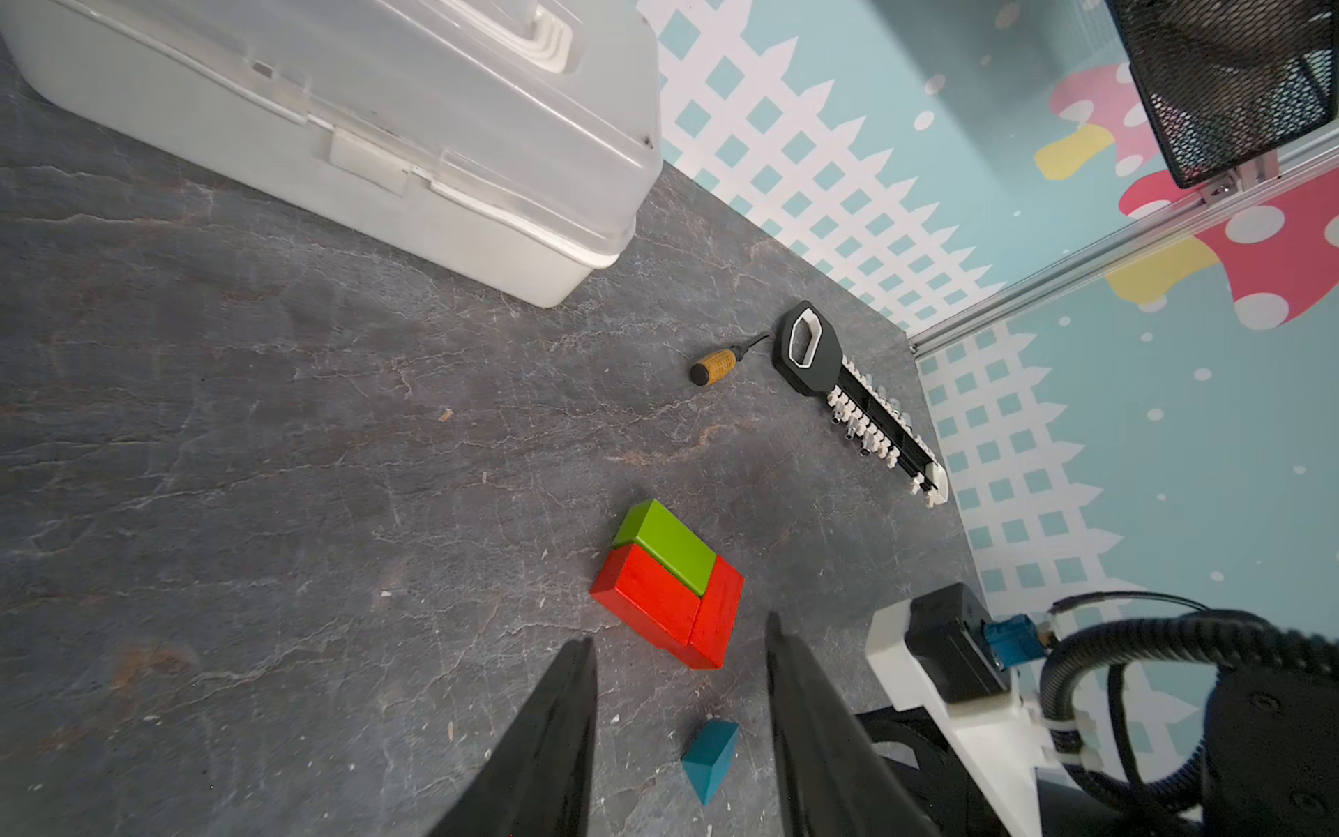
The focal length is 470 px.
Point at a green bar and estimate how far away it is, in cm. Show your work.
Location: (653, 527)
Endpoints: (624, 518), (713, 568)
Size in pixels = sqrt((713 - 624)**2 + (568 - 518)**2) = 102 px
Physical size ~ 6.6 cm
Distance from the camera = focal length * physical size / size in pixels = 470 * 6.6 / 102 = 30.4 cm
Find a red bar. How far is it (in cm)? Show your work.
Location: (639, 591)
Endpoints: (606, 563), (691, 632)
Size in pixels = sqrt((691 - 606)**2 + (632 - 563)**2) = 109 px
Physical size ~ 6.4 cm
Distance from the camera = focal length * physical size / size in pixels = 470 * 6.4 / 109 = 27.6 cm
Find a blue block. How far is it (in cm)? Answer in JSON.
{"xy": [708, 757], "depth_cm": 27.9}
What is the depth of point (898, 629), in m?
0.203
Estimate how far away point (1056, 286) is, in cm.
73.3
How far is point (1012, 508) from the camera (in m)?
0.718
